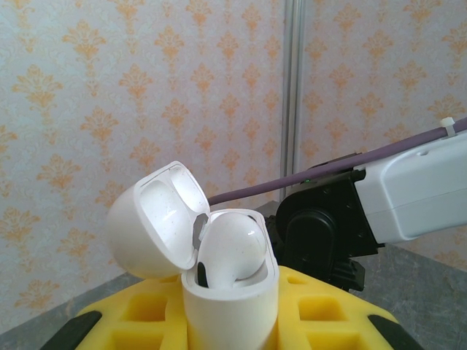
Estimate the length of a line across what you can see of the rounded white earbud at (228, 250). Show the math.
Physical span ≈ 1.4 cm
Endpoints: (199, 250), (265, 250)
Span in the image = 265 − 199 = 66 px
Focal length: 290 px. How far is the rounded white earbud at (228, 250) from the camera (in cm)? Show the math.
Distance from the camera = focal length × physical span / span in the image = 290 × 1.4 / 66 = 6.2 cm
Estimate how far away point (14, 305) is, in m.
0.429
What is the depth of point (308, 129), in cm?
75.8
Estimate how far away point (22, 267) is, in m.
0.426
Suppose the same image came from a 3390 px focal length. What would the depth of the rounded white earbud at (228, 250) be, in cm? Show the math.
Distance from the camera = focal length × physical span / span in the image = 3390 × 1.4 / 66 = 71.9 cm
